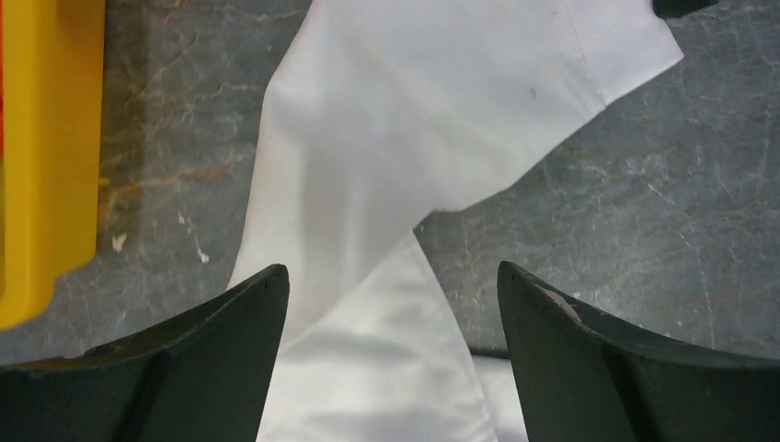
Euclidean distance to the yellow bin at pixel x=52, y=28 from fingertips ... 16.7 centimetres
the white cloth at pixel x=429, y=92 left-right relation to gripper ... Right
